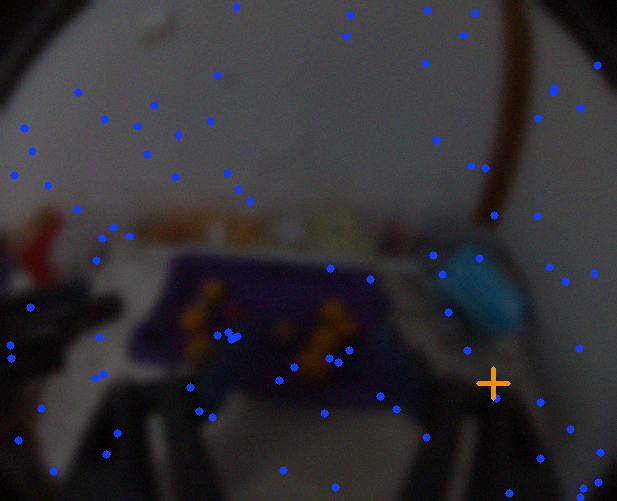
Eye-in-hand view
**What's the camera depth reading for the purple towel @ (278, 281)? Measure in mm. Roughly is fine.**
391

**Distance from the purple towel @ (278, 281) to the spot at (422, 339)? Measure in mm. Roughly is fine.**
248

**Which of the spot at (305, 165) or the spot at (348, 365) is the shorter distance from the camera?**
spot at (348, 365)

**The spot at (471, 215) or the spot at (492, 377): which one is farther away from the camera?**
spot at (471, 215)

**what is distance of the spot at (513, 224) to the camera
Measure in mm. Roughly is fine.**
417

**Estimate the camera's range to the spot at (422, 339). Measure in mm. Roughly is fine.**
320

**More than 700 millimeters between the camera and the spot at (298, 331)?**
no

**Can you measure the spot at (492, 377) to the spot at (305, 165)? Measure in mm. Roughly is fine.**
501

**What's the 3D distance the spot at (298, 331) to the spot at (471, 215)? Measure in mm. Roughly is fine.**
555

